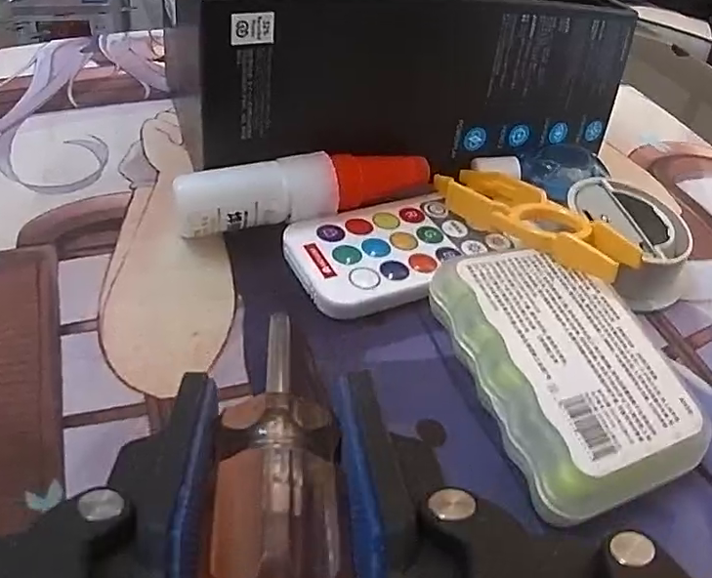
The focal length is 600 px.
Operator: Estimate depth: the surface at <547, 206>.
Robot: around 188 mm
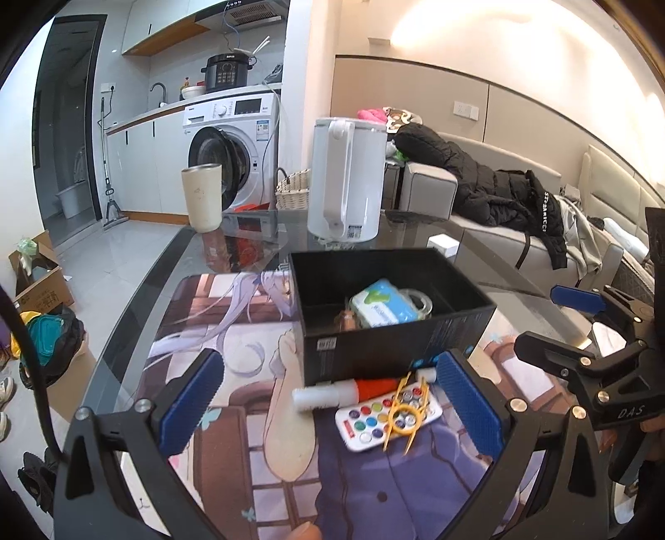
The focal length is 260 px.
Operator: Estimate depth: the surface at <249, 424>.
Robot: around 167 mm
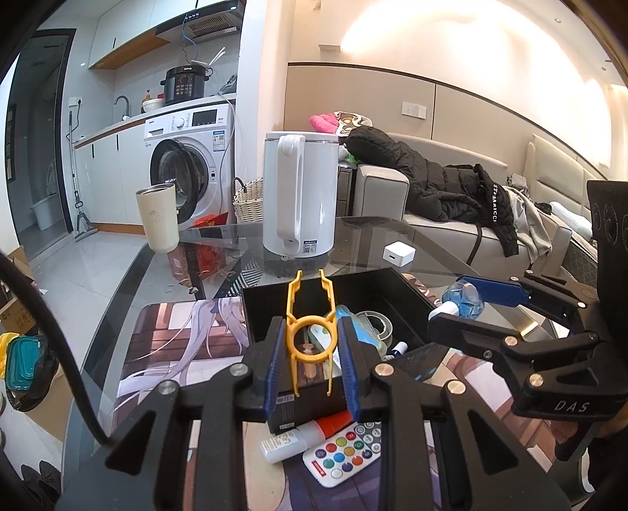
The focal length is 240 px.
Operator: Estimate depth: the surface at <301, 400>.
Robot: around 143 mm
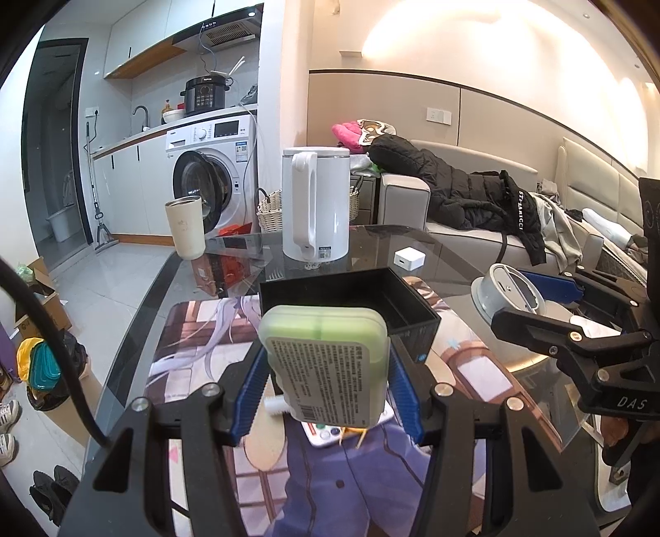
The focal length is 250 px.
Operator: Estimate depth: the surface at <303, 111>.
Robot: around 1375 mm
